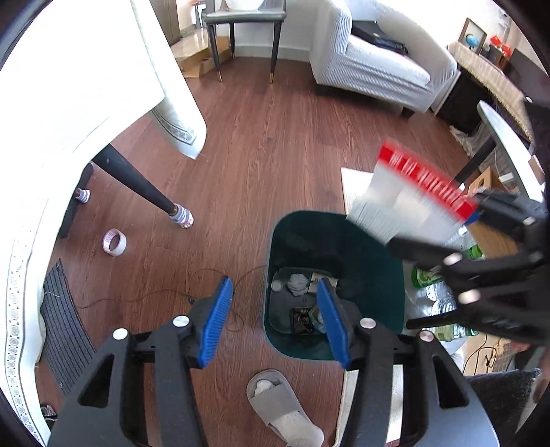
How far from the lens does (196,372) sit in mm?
432

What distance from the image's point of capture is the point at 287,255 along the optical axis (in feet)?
1.584

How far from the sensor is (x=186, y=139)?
30.6 cm

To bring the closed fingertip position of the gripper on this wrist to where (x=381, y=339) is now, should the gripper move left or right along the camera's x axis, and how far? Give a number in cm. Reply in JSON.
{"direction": "right", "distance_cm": 4.1}

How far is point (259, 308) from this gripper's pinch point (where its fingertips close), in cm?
42.7

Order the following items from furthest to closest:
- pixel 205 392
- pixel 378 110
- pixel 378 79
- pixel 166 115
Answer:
pixel 378 110 → pixel 378 79 → pixel 205 392 → pixel 166 115

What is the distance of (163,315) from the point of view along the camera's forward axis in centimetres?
48.6

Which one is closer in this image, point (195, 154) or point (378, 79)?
point (195, 154)

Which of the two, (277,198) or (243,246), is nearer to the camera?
(243,246)

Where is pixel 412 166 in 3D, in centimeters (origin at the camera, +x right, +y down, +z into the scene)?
(8.3, -3.6, 10.2)

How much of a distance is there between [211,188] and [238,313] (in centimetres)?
39.3

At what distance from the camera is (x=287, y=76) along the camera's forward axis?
1016 mm

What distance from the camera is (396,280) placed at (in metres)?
0.301

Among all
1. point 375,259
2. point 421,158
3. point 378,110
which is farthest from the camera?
point 378,110

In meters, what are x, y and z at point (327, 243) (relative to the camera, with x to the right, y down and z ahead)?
(0.110, 0.032, 0.420)

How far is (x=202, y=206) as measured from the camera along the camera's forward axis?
62.8 centimetres

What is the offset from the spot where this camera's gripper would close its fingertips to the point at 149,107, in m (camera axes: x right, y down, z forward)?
(-0.145, -0.176, 0.056)

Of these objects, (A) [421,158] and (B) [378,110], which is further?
(B) [378,110]

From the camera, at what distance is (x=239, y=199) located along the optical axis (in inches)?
25.39

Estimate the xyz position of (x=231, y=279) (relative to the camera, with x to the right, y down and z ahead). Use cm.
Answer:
(-11.0, 13.7, 54.6)

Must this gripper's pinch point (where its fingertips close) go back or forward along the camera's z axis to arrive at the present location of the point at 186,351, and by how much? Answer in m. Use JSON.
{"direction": "back", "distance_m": 0.067}

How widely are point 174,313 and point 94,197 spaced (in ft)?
1.946

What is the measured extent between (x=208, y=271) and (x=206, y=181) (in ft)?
0.993

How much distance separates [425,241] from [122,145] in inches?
42.80

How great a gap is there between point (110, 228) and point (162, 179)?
262 mm

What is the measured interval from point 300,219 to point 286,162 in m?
0.438

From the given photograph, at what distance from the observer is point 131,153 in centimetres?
71.8
